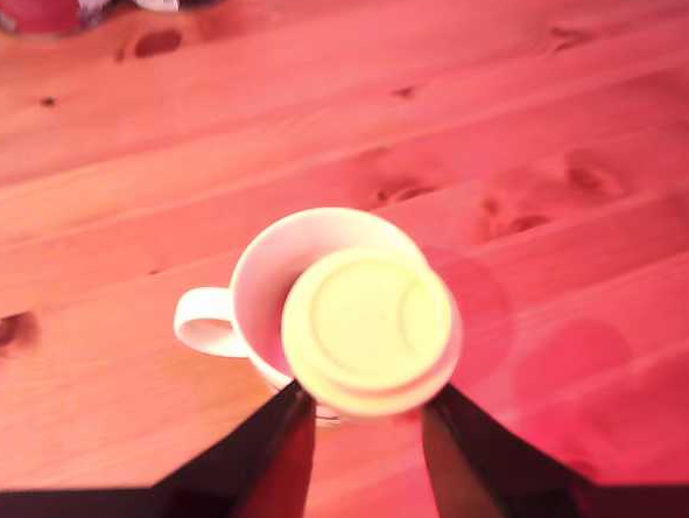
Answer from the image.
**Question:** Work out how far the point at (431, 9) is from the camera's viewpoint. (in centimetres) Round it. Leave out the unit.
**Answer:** 44

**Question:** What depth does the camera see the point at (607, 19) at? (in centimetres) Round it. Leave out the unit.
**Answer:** 44

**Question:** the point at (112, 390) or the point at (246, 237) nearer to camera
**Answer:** point at (112, 390)

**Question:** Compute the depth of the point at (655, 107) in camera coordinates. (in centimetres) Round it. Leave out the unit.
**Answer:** 39

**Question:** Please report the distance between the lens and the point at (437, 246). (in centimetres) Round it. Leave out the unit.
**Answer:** 32

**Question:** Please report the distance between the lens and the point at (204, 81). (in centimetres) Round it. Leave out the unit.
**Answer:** 39

